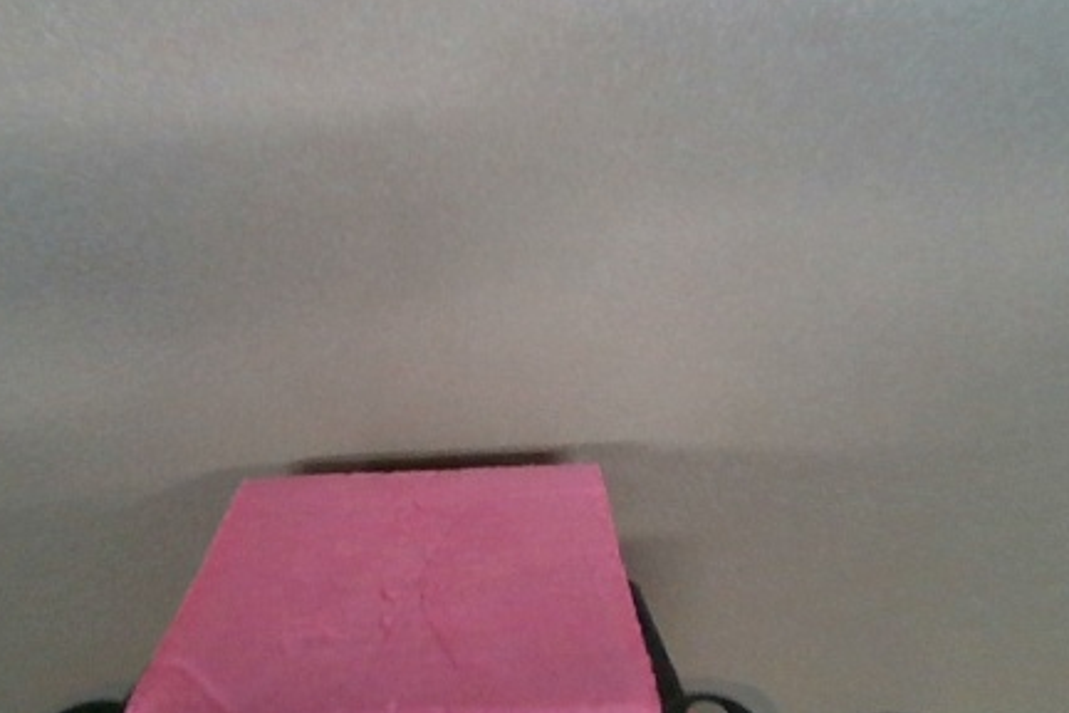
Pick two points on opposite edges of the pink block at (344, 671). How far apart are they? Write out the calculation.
Physical span ≈ 5.9 cm
Edges: (139, 681), (646, 657)
Span in pixels = √((646 - 139)² + (681 - 657)²) = 508 px
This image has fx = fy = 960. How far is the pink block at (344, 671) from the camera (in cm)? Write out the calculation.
Distance from the camera = focal length · physical span / span in pixels = 960 · 5.9 / 508 = 11.1 cm
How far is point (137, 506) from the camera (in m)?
0.17
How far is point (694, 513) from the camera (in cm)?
17.3
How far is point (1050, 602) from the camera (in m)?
0.18
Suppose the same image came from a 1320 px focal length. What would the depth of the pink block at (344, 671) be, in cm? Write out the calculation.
Distance from the camera = focal length · physical span / span in pixels = 1320 · 5.9 / 508 = 15.3 cm
